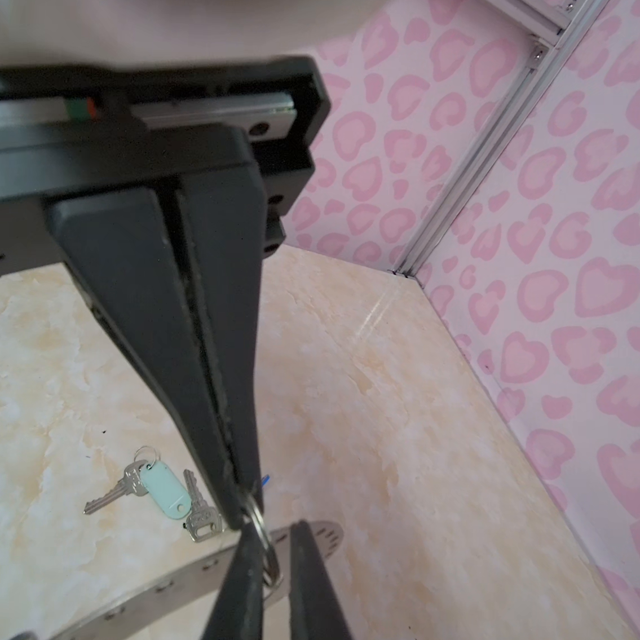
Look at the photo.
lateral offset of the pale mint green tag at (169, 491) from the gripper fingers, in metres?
0.085 left
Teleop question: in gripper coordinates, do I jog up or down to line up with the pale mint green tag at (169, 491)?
down
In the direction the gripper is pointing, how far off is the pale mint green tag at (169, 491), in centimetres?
14.7
